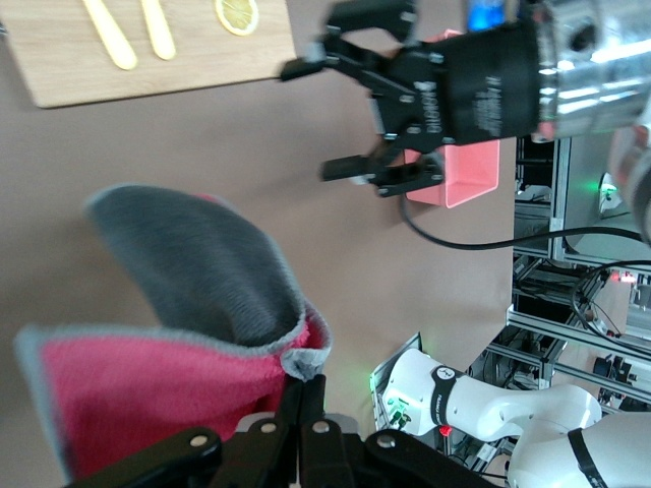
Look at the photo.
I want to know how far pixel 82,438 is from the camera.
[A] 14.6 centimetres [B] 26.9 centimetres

A

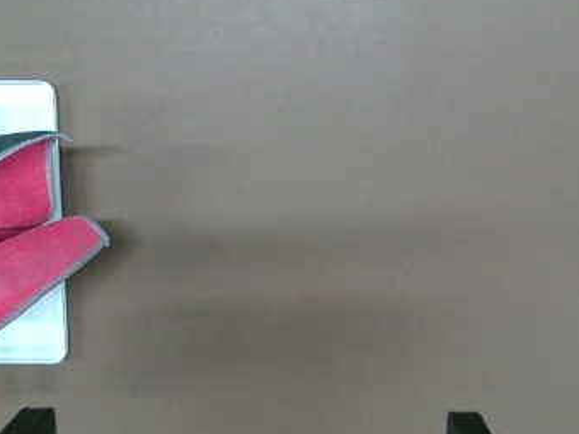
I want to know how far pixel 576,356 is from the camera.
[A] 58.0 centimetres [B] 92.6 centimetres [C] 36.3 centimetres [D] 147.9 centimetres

A

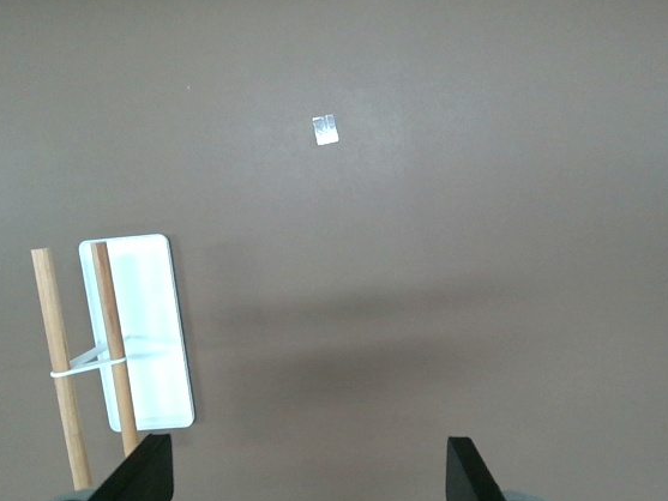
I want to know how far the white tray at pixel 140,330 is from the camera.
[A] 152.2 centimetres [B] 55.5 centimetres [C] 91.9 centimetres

B

